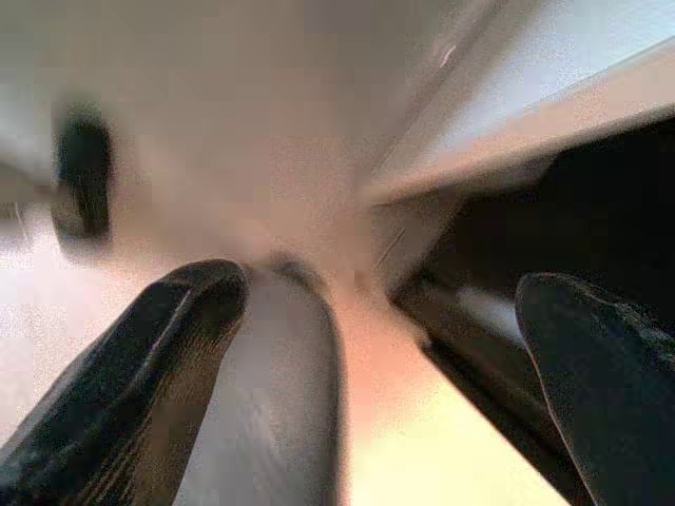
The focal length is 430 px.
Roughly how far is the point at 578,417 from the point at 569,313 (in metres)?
0.019

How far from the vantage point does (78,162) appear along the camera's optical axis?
0.549m

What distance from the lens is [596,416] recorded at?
7.3 centimetres

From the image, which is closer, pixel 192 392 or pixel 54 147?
pixel 192 392

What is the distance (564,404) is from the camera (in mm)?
80

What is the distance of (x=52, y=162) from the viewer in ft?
1.794

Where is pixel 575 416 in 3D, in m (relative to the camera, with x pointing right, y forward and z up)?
(0.043, 0.077, -0.031)

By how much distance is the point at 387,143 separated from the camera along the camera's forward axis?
2.082 feet

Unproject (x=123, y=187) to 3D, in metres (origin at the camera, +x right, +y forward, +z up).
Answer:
(-0.289, 0.576, 0.082)

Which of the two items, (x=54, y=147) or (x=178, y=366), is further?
(x=54, y=147)

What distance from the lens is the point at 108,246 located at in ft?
1.923

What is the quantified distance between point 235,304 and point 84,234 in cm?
57.3

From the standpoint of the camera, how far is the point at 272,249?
620mm

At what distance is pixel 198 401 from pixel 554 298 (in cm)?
7.2

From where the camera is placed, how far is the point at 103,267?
23.17 inches

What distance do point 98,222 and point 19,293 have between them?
140 mm

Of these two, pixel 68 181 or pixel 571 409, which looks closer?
pixel 571 409

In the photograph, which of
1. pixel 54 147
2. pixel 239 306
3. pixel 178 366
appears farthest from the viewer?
pixel 54 147

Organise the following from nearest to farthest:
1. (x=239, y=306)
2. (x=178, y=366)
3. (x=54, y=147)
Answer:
(x=178, y=366) < (x=239, y=306) < (x=54, y=147)

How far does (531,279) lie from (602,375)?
0.028 m

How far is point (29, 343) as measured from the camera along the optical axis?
1.931ft

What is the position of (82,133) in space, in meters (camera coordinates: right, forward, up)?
(-0.331, 0.551, 0.149)
